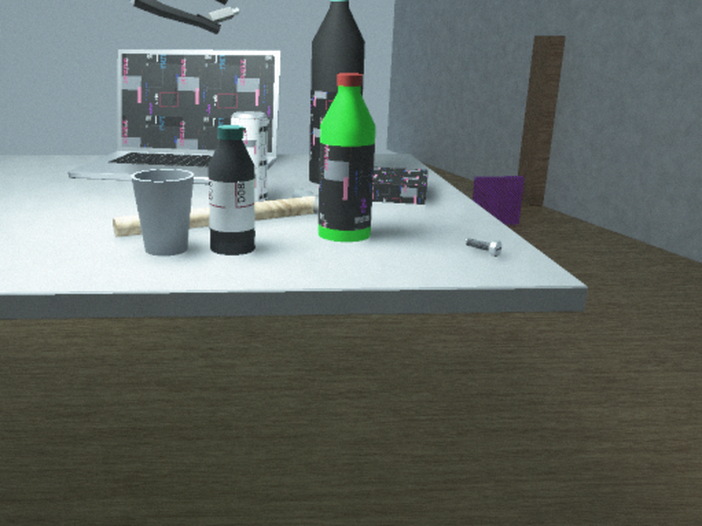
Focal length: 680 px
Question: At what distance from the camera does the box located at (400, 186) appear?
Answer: 103.9 cm

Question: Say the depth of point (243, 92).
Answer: 131.8 cm

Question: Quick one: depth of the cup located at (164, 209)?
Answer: 74.4 cm

